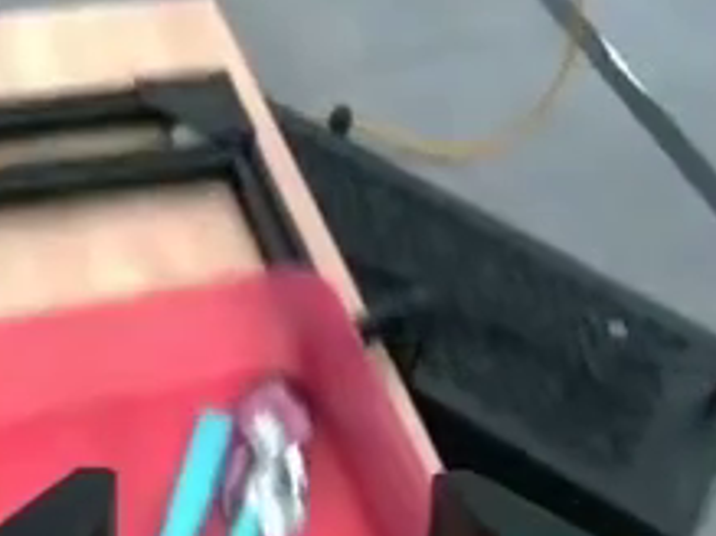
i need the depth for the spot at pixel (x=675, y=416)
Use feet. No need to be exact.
around 3 ft

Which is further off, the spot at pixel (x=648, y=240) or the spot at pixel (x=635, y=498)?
the spot at pixel (x=648, y=240)

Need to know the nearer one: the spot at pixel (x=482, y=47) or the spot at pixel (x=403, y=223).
the spot at pixel (x=403, y=223)

